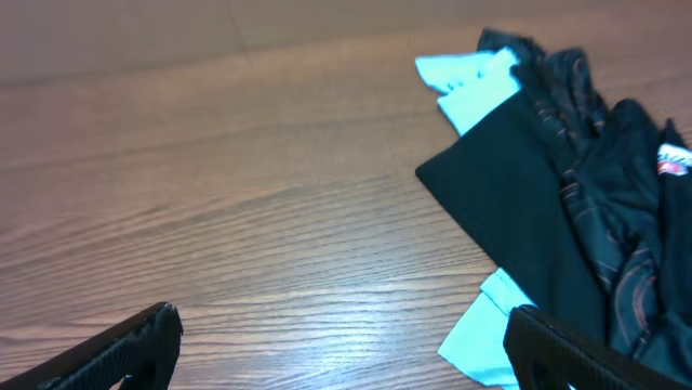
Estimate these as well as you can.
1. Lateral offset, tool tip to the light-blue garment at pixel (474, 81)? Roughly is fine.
16cm right
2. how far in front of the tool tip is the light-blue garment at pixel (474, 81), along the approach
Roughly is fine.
39cm
